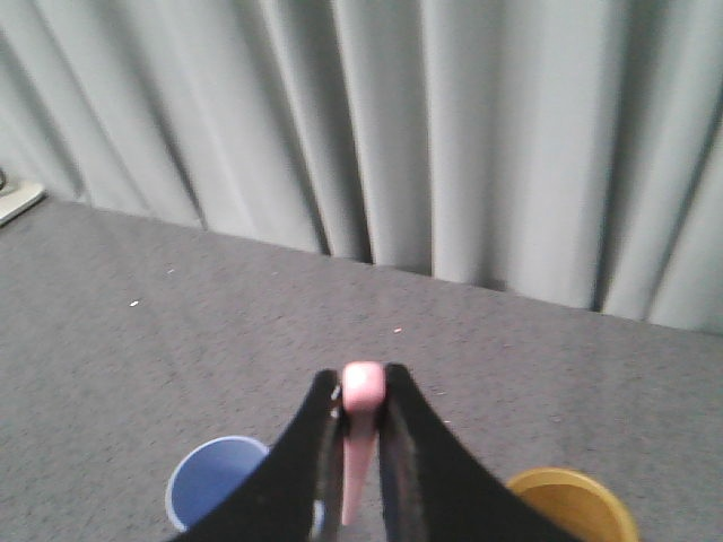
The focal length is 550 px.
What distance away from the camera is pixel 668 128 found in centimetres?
48.0

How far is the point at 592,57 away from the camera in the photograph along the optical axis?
0.465 meters

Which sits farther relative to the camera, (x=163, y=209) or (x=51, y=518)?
(x=163, y=209)

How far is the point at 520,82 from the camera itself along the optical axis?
0.526 metres

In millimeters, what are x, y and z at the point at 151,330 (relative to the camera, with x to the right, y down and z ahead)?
(-254, 89, 690)

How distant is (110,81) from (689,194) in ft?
2.187

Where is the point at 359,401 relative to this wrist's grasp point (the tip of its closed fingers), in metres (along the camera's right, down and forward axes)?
(-0.003, -0.007, -0.019)

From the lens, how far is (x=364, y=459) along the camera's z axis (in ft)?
0.320

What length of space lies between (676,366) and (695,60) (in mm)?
296

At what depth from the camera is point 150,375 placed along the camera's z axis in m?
0.632

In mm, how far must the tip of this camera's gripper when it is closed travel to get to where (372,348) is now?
513

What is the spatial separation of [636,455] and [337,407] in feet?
1.614

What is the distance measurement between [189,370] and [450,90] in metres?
0.412

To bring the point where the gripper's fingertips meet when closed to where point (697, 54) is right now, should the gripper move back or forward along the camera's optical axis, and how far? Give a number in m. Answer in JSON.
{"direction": "forward", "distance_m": 0.316}

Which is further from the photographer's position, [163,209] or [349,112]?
[163,209]

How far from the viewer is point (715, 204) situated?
0.499 meters

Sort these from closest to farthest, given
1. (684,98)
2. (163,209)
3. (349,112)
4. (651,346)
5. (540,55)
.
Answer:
(684,98) → (540,55) → (651,346) → (349,112) → (163,209)

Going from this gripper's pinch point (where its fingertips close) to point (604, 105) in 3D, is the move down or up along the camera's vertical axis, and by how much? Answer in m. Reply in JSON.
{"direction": "up", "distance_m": 0.165}

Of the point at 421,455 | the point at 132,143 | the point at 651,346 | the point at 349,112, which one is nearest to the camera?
the point at 421,455

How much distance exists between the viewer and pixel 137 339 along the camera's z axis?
681 mm

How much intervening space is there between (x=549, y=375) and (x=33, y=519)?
50.8cm

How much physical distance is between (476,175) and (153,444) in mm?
435

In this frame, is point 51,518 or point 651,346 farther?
point 651,346

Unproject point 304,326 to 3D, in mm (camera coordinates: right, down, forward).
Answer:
(-64, 82, 664)

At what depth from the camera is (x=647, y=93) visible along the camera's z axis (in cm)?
49.0

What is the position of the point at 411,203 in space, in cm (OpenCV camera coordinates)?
(6.7, -6.7, 68.9)

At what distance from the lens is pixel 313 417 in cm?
9.0
